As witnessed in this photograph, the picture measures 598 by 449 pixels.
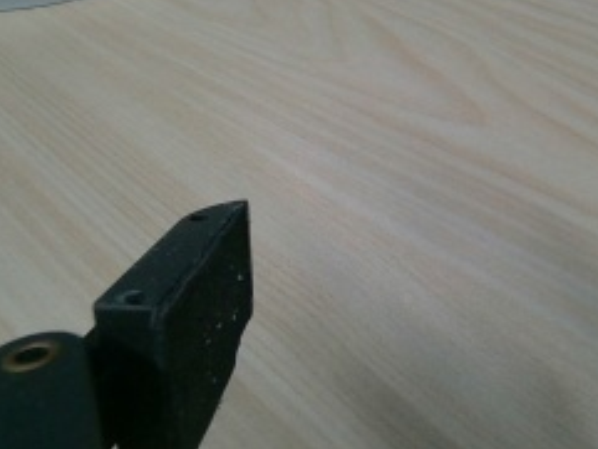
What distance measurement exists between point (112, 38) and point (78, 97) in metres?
0.033

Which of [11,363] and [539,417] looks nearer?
[11,363]

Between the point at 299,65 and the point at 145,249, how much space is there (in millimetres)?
82

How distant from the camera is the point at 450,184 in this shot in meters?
0.152

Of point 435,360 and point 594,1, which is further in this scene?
point 594,1

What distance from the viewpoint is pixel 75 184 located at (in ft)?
0.584

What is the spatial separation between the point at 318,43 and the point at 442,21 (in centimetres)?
4.7

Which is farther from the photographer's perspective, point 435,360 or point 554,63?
point 554,63

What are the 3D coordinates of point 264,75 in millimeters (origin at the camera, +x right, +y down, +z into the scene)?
(-12, -53, 192)

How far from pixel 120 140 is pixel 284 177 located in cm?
5.9

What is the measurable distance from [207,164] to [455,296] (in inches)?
3.41

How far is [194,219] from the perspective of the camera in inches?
3.60

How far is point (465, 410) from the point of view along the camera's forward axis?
11.9 cm

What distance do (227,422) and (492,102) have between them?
121 millimetres

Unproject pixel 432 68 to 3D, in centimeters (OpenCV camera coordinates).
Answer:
(4.6, -5.4, 18.0)

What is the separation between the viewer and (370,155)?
16.3cm

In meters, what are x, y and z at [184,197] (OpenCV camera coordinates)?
(-0.033, -0.008, 0.168)

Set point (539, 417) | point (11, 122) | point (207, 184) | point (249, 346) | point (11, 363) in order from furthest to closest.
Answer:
point (11, 122) → point (207, 184) → point (249, 346) → point (539, 417) → point (11, 363)

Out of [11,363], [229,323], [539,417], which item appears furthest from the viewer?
[539,417]

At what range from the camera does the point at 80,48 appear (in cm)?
21.8

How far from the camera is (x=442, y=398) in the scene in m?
0.121

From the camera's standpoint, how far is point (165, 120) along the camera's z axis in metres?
0.187

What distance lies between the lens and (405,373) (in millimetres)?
126
